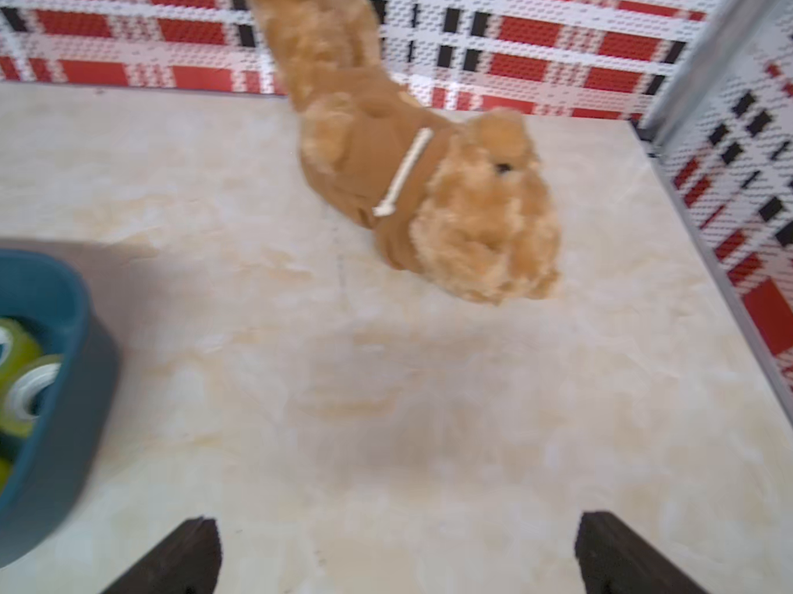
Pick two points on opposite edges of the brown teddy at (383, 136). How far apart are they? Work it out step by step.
Physical size ≈ 24.9 cm
Endpoints: (273, 54), (555, 264)
Apparent size = √((555 - 273)² + (264 - 54)²) = 352 px
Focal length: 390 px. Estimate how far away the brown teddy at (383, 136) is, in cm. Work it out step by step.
Depth = focal length × physical size / apparent size = 390 × 24.9 / 352 = 27.6 cm
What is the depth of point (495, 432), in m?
0.289
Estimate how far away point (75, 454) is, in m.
0.225
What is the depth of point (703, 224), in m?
0.458
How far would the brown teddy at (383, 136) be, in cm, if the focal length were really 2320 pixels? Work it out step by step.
Depth = focal length × physical size / apparent size = 2320 × 24.9 / 352 = 164.1 cm
